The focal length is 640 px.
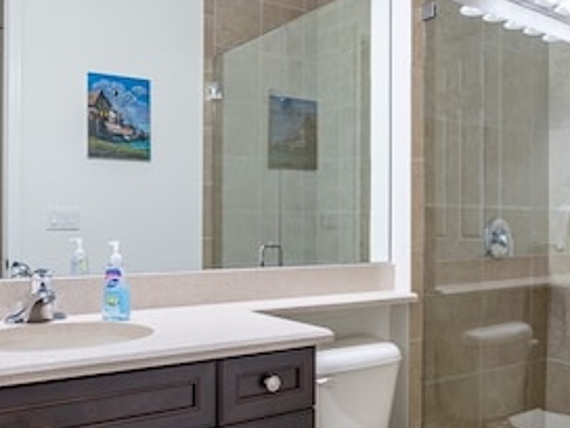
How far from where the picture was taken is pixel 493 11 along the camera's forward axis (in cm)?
236

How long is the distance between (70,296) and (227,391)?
584 millimetres

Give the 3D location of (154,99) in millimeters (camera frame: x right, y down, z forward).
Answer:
(-401, -346, 1953)

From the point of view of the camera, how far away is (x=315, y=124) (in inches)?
91.1

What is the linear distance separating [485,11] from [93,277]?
1660mm

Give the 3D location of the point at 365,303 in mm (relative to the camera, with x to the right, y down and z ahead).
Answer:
(261, 293, 2100)

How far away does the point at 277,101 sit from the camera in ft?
7.31

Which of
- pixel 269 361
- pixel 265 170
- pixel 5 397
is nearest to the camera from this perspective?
pixel 5 397

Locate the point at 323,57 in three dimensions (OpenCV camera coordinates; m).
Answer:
(0.14, -0.56, 2.34)

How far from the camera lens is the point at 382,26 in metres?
2.40

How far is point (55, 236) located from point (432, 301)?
133cm

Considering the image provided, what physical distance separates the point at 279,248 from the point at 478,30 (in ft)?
3.55

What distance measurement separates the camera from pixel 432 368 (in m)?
2.34

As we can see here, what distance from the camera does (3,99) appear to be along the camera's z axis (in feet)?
5.57

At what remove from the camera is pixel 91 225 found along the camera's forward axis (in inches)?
71.5

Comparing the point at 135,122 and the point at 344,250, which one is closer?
the point at 135,122

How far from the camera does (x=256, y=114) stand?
2.18 meters

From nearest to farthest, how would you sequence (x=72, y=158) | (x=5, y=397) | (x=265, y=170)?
(x=5, y=397) → (x=72, y=158) → (x=265, y=170)

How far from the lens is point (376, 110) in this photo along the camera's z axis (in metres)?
2.40

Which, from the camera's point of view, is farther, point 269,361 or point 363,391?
point 363,391

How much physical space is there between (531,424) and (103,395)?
176 cm

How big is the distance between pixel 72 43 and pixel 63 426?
1.10m

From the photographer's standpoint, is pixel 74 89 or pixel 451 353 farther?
pixel 451 353
